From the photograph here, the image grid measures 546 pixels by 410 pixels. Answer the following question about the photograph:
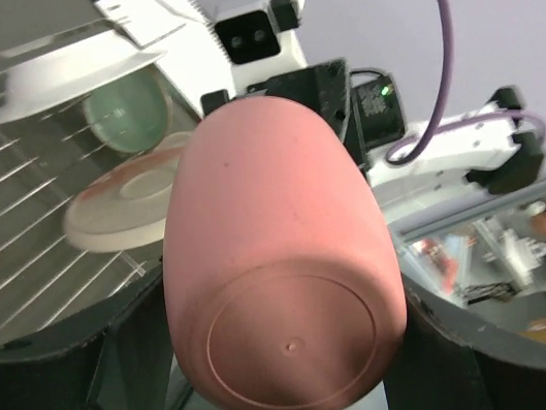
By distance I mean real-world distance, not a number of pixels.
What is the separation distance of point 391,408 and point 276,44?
26.0cm

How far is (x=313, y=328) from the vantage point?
0.088 meters

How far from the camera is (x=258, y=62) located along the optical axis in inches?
12.36

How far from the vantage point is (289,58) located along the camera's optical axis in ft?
1.017

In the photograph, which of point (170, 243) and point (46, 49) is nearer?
point (170, 243)

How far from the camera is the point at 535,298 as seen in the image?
1549mm

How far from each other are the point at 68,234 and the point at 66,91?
14.5cm

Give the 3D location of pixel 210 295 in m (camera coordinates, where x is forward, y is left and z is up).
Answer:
(0.083, 0.013, -0.019)

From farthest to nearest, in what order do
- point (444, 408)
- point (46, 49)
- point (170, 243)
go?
point (46, 49)
point (170, 243)
point (444, 408)

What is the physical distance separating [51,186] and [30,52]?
166mm

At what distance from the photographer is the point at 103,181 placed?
50.4cm

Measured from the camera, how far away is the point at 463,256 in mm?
1268

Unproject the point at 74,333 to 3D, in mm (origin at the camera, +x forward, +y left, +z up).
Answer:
(80, 40, -26)

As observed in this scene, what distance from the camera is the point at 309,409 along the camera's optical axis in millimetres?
98

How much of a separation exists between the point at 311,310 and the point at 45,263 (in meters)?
0.474

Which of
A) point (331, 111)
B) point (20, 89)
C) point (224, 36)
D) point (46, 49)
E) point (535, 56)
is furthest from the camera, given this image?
point (535, 56)

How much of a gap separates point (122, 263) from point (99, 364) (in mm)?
489

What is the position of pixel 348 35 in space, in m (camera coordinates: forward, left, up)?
(0.818, -0.151, 0.340)

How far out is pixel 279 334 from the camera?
0.088m

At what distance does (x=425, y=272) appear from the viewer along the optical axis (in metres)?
1.061

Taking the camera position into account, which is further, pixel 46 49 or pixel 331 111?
pixel 46 49

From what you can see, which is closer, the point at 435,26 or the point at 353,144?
the point at 353,144

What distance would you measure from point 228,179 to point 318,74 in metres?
0.201
